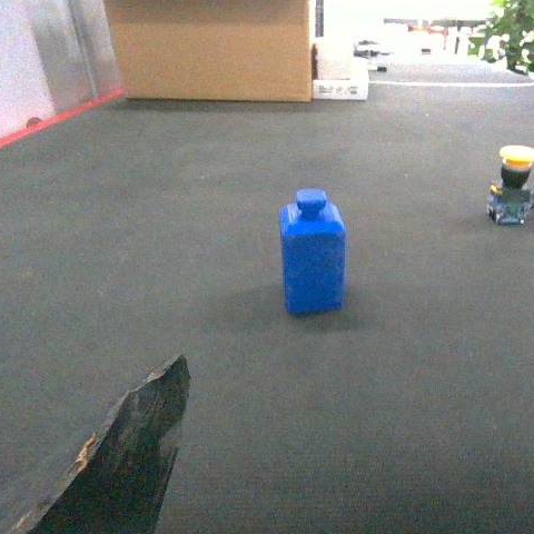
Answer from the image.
How far laterally do the gripper fingers have to travel to be aligned with the blue moulded-plastic block near (313,227)?
left 0.9 in
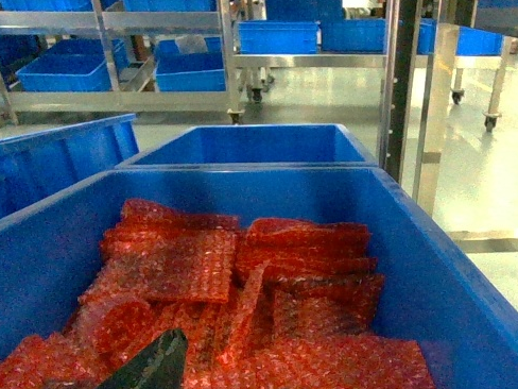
How far laterally do the gripper fingers have to travel to be aligned with the large blue bin near (35,259)?
left 9.9 in
